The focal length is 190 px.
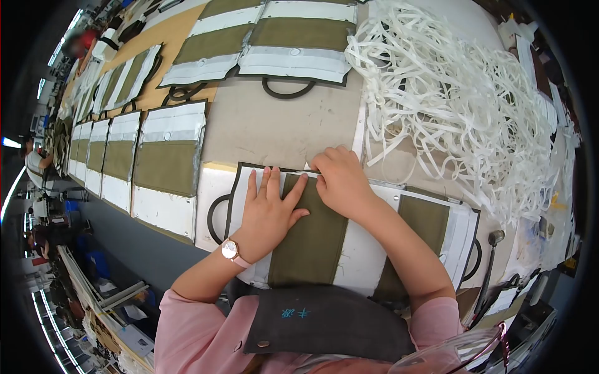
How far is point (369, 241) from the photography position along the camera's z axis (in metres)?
0.320

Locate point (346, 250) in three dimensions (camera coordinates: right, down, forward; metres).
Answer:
(0.093, 0.105, 0.323)

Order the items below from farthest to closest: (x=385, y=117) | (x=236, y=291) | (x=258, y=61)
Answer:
(x=236, y=291), (x=258, y=61), (x=385, y=117)

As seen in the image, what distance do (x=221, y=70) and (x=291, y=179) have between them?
0.295 meters

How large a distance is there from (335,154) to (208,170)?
0.837 feet

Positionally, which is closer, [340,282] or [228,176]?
[340,282]

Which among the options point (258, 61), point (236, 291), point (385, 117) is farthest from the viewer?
point (236, 291)

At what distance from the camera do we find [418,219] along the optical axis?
310mm

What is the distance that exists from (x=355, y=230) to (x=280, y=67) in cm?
35.4

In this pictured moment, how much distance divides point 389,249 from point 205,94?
49.0 centimetres

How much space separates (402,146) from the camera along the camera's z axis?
1.043ft

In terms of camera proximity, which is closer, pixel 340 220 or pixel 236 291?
pixel 340 220

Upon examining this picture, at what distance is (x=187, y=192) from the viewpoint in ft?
1.213

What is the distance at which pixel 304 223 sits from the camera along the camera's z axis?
1.106 ft

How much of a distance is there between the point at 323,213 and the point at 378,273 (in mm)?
160

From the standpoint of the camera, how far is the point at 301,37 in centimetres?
33.2

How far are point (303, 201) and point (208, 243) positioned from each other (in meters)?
0.221

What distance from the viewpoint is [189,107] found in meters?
0.364

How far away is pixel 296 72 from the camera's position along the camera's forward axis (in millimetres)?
331

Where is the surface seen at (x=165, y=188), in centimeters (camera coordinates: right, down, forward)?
(-30.3, -0.8, 38.0)

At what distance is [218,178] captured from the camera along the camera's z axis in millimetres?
368

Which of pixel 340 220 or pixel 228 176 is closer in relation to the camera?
pixel 340 220

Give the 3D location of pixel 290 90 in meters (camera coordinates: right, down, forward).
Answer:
(-0.009, -0.197, 0.336)
